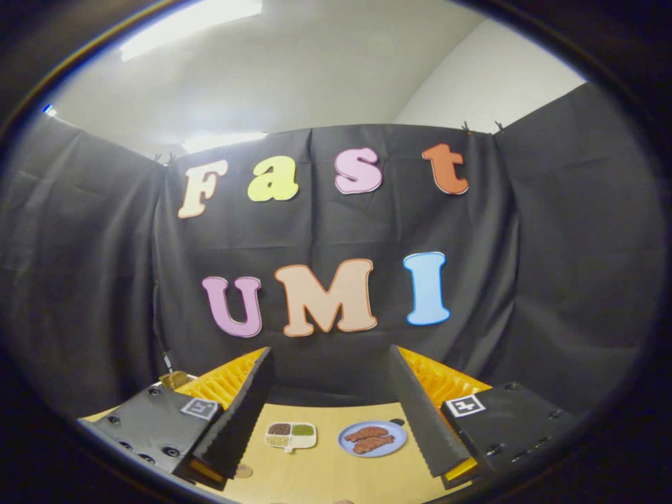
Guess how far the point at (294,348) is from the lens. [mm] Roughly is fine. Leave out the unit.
808
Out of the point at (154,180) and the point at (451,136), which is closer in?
point at (451,136)
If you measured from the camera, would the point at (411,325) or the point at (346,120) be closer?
point at (411,325)
